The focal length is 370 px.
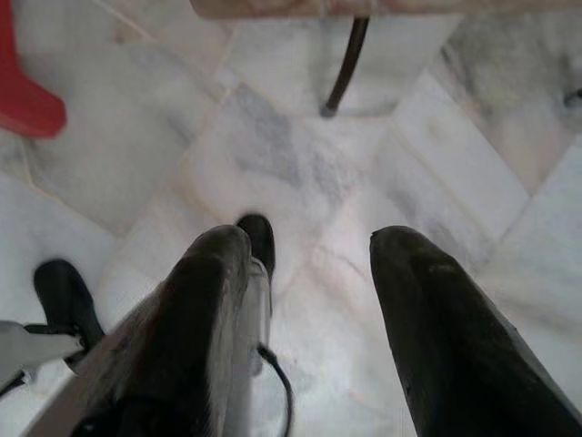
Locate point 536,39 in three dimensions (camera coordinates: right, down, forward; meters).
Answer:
(0.469, -0.330, 0.681)

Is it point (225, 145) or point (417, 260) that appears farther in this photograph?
point (225, 145)

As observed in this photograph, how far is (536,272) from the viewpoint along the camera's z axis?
69.8 cm

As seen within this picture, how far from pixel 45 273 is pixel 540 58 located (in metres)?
0.97

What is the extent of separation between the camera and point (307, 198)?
65.3 centimetres

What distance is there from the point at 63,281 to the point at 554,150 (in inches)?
36.17

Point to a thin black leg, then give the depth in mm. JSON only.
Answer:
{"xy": [348, 65], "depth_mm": 527}

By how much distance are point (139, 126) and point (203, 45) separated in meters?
0.18

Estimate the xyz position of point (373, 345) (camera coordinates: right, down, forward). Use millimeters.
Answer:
(157, 242, 669)

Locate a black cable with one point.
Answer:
(285, 384)

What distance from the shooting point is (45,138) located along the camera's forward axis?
1.978ft

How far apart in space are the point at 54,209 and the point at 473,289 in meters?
0.69

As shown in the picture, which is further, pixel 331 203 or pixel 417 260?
pixel 331 203

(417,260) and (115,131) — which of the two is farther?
(115,131)

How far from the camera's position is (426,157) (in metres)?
0.67

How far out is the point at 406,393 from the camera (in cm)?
8.2

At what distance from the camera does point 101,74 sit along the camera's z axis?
0.61 m

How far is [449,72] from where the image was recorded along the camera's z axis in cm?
66.9

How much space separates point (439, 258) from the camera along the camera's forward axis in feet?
0.24
